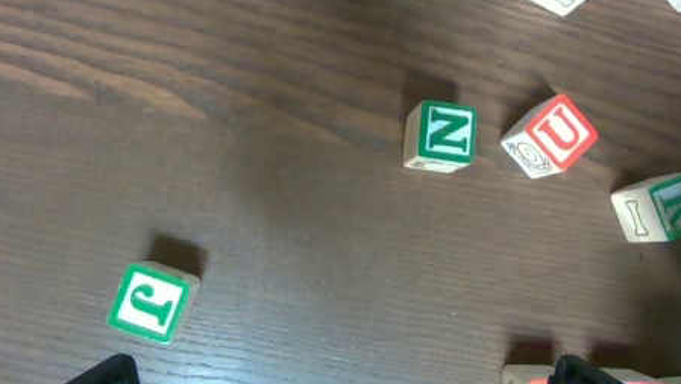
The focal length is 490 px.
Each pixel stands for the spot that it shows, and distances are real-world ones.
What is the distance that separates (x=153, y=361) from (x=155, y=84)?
14.4 centimetres

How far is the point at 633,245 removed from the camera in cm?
28.2

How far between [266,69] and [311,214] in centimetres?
8.3

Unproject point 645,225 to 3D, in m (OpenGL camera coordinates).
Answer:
(0.165, -0.018, -0.265)

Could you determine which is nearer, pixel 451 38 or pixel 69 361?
pixel 69 361

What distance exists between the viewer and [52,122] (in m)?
0.254

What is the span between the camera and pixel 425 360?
0.860ft

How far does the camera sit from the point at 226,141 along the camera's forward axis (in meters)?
0.263

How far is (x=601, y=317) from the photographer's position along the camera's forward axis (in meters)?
0.276

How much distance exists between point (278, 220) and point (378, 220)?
54 millimetres

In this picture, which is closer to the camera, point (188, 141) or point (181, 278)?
point (181, 278)

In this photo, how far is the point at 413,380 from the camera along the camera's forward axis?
26.0cm

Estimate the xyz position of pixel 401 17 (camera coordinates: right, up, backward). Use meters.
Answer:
(0.034, 0.098, -0.281)

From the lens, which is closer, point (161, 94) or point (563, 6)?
point (161, 94)

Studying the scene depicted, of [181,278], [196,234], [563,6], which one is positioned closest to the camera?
[181,278]

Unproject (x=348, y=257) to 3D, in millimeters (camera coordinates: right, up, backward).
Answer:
(4, -35, -264)

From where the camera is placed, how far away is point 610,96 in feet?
0.953

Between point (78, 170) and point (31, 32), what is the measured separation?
0.252ft

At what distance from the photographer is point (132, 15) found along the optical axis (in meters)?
0.265

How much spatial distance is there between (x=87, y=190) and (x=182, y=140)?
0.055 meters

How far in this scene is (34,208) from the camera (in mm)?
248

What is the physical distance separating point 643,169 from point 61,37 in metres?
0.333

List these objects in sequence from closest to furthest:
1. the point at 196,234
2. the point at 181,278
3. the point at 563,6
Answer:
1. the point at 181,278
2. the point at 196,234
3. the point at 563,6
